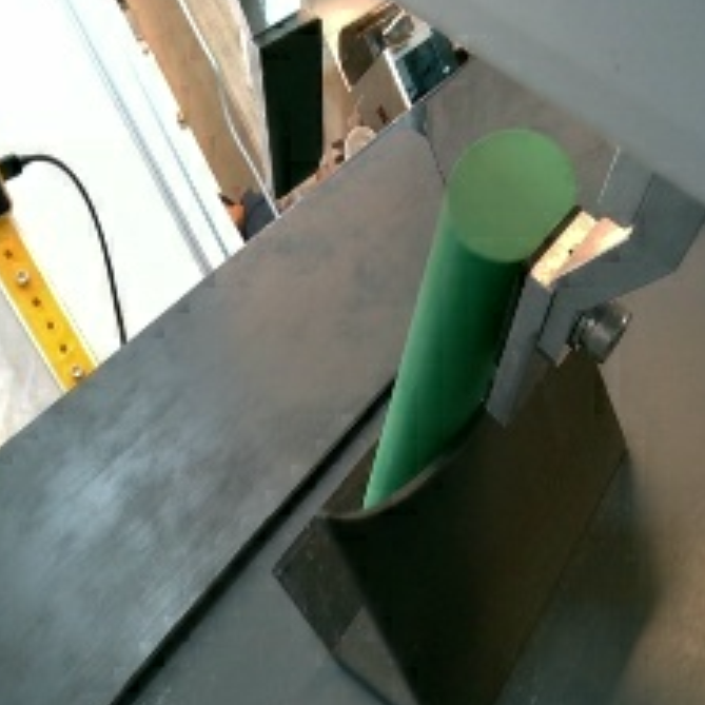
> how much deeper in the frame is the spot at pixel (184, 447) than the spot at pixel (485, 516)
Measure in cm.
by 22.8 cm
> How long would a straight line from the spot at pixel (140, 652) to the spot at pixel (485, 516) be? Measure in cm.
25.6 cm or so.
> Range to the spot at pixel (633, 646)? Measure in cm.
Depth: 14.2 cm.
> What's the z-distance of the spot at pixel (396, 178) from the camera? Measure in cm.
Depth: 56.0 cm.
